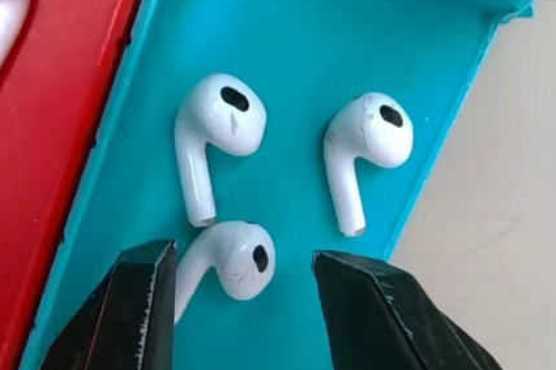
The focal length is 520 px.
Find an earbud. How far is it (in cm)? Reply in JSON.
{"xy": [236, 262], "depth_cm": 10.9}
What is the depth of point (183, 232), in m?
0.115
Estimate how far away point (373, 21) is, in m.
0.111
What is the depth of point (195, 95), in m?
0.100
